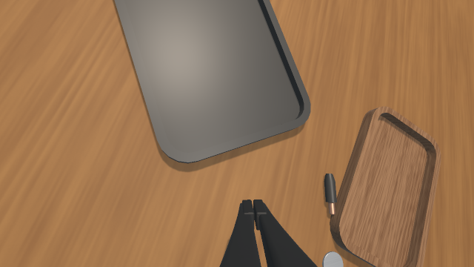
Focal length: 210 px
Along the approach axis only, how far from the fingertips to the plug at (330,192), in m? Roughly 0.060 meters.
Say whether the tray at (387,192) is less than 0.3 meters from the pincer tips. Yes.
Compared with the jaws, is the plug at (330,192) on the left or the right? Right.
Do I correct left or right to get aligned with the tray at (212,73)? Left.
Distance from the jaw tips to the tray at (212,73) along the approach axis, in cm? Roughly 6.5 centimeters.
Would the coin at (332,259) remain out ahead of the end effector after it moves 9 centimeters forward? No.
